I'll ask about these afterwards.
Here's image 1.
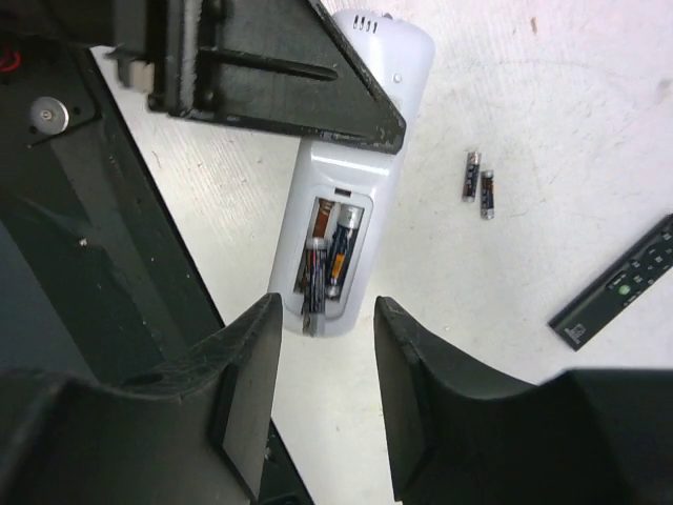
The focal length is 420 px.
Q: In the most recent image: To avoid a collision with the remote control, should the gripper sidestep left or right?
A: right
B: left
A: B
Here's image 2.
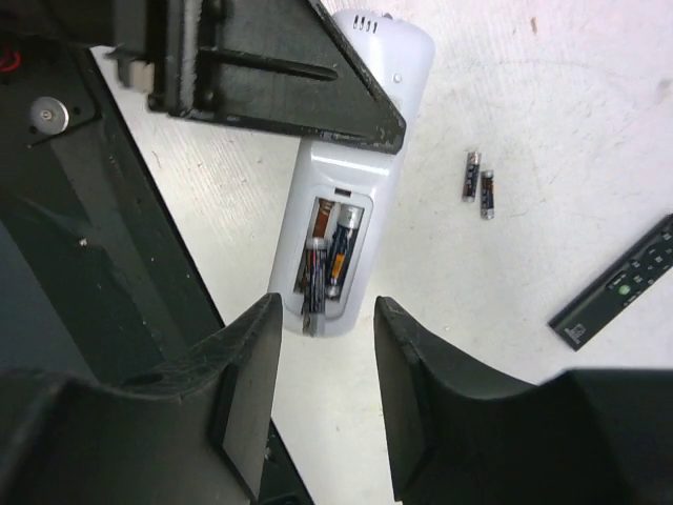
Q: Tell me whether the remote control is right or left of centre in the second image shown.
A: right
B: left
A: A
